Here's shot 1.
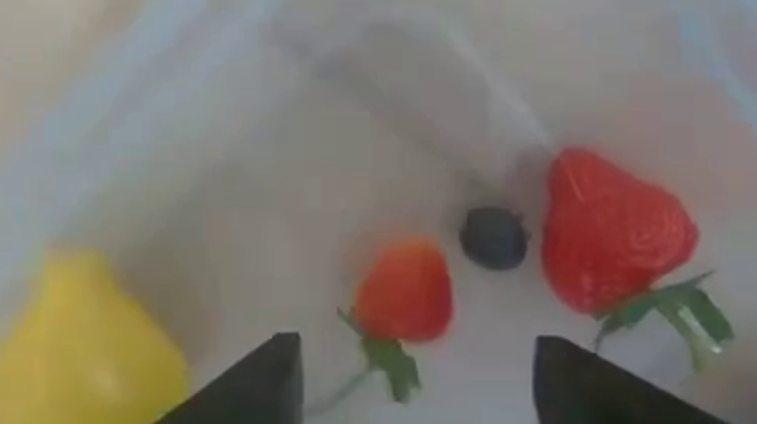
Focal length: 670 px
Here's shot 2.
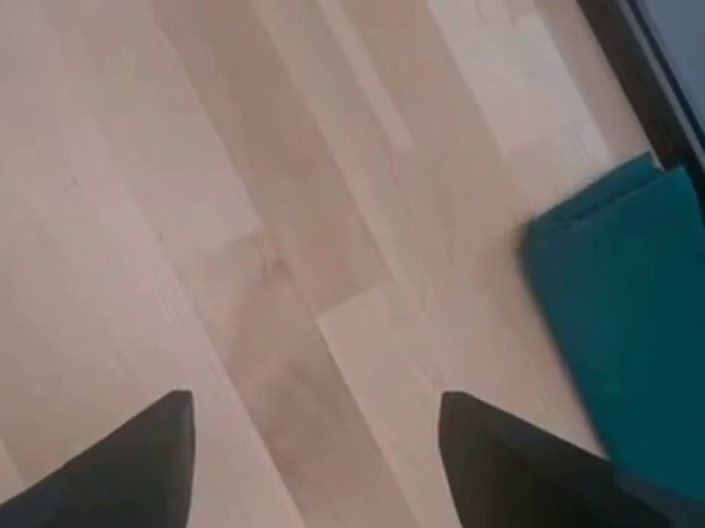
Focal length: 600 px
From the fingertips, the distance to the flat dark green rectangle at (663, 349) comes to 11.6 in.
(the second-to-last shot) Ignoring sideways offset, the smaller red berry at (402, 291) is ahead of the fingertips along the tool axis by 1.7 in.
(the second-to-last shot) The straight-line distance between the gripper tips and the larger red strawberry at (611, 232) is 1.9 in.
